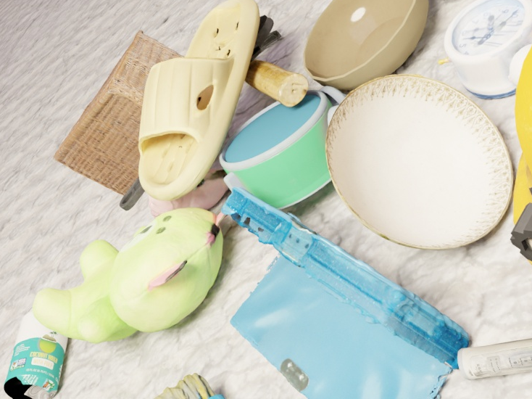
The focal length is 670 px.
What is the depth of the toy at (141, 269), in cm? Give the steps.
Opposite edges: (34, 317), (223, 243)
True size ≈ 20.3 cm
Size in pixels = √((223 − 34)² + (317 − 243)²) = 203 px
Distance from the camera = focal length × true size / size in pixels = 670 × 20.3 / 203 = 67.0 cm
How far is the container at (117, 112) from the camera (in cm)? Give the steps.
Opposite edges: (169, 48), (88, 178)
True size ≈ 19.5 cm
Size in pixels = √((169 − 88)² + (178 − 48)²) = 153 px
Distance from the camera = focal length × true size / size in pixels = 670 × 19.5 / 153 = 85.4 cm
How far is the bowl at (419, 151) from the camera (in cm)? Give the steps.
Opposite edges: (327, 161), (511, 161)
True size ≈ 14.3 cm
Size in pixels = 511 − 327 = 184 px
Distance from the camera = focal length × true size / size in pixels = 670 × 14.3 / 184 = 52.1 cm
